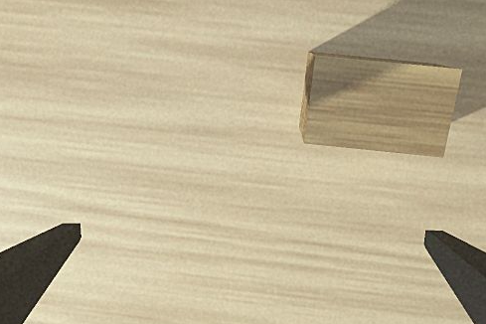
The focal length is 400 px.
* **forward end effector travel left to the block @ (378, 103) (mm):** 25
* **forward end effector travel left to the point at (447, 124) (mm):** 24
* **forward end effector travel left to the point at (65, 218) (mm):** 57
* **sideways offset of the block @ (378, 103) from fingertips (mm):** right 42
